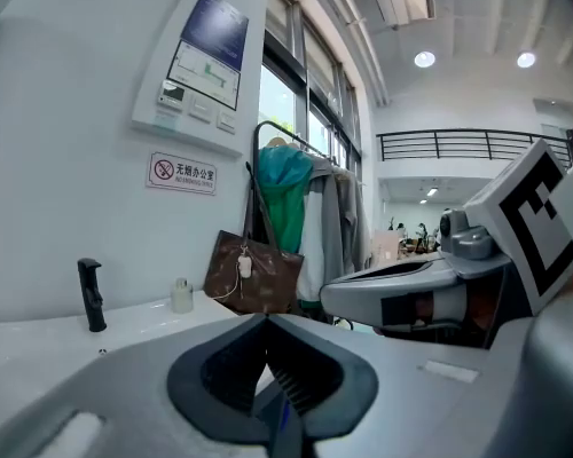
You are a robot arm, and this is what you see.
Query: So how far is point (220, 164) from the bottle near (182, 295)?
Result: It comes to 0.494 metres.
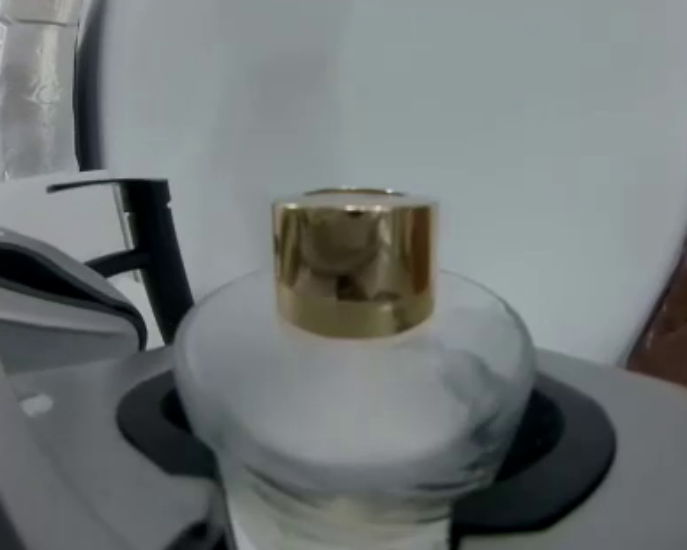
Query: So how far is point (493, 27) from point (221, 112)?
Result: It comes to 0.272 metres.
